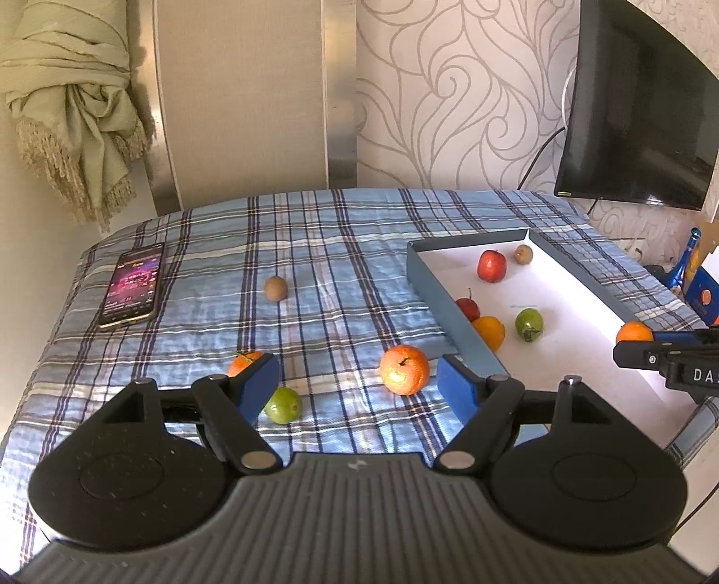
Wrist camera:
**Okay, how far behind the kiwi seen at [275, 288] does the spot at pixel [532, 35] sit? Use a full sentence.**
How much farther the spot at pixel [532, 35] is than the kiwi seen at [275, 288] from the camera: 17 centimetres.

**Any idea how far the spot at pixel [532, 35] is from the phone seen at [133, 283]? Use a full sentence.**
The actual distance between the spot at pixel [532, 35] and the phone seen at [133, 283] is close to 84 centimetres.

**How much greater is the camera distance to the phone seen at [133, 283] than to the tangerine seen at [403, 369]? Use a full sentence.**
Along the optical axis, the phone seen at [133, 283] is offset behind the tangerine seen at [403, 369] by 11 centimetres.

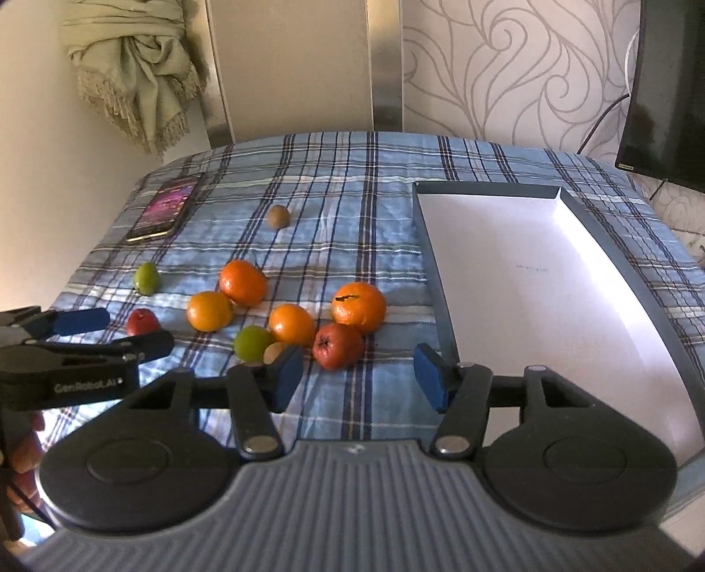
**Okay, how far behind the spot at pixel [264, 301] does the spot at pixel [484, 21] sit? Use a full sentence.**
How much farther the spot at pixel [484, 21] is than the spot at pixel [264, 301] from the camera: 17 centimetres.

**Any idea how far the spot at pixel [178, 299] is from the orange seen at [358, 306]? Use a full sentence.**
The actual distance between the spot at pixel [178, 299] and the orange seen at [358, 306] is close to 17 centimetres.

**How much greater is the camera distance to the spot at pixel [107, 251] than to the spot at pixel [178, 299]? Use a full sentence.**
Along the optical axis, the spot at pixel [107, 251] is offset behind the spot at pixel [178, 299] by 7 centimetres.

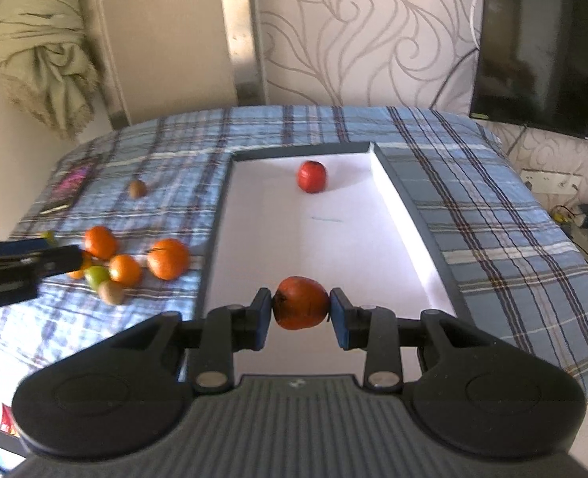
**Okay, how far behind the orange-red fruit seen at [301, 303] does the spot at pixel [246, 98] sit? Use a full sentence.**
How much farther the spot at pixel [246, 98] is than the orange-red fruit seen at [301, 303] from the camera: 41 centimetres.

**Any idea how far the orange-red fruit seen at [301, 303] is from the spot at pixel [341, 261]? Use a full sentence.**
The actual distance between the orange-red fruit seen at [301, 303] and the spot at pixel [341, 261] is close to 13 centimetres.

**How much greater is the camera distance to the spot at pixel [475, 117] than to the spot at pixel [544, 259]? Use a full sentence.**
Along the optical axis, the spot at pixel [475, 117] is offset behind the spot at pixel [544, 259] by 29 centimetres.

